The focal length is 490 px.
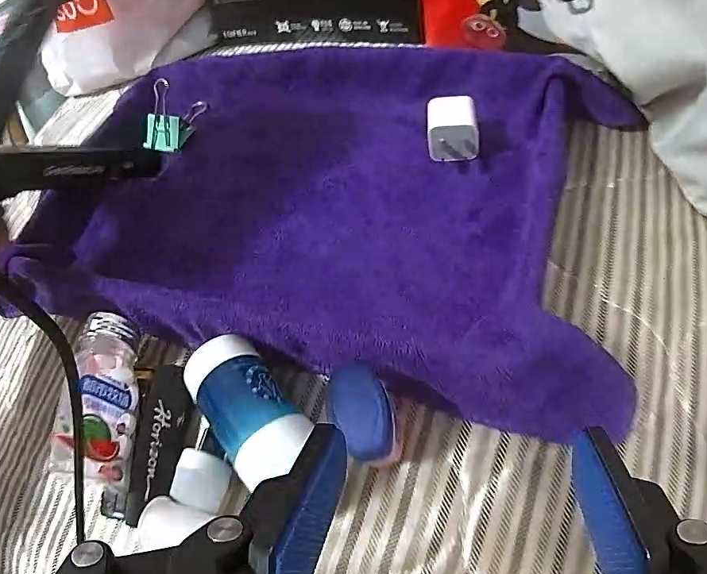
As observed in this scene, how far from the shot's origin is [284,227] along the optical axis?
10.53 inches

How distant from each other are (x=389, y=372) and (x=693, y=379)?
0.132 meters

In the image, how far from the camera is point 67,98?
0.497 m

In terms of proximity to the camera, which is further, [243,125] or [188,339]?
[243,125]

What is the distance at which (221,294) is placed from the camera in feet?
0.823

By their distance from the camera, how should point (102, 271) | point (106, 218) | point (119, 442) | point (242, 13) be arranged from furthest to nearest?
point (242, 13)
point (106, 218)
point (102, 271)
point (119, 442)

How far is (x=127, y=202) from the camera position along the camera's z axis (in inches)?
12.61

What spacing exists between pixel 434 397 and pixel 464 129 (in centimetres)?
14.5

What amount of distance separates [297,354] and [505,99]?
197 millimetres

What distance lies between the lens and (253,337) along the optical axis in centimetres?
20.5

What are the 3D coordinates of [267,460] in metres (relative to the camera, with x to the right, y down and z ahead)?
(-0.033, 0.061, 0.165)

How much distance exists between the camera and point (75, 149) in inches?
8.47

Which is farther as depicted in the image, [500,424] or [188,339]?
[188,339]

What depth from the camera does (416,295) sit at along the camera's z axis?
22.2 centimetres

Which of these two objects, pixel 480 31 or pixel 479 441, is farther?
pixel 480 31

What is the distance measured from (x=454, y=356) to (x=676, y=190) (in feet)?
0.585

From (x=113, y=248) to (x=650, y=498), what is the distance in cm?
31.8

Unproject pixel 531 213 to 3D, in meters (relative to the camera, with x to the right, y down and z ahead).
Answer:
(0.076, -0.033, 0.201)

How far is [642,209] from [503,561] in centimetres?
19.2

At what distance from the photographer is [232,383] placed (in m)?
0.186

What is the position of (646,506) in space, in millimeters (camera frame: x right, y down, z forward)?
(51, 40, 70)

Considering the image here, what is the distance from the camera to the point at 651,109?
21.9 cm

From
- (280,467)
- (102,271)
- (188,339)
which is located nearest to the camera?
(280,467)
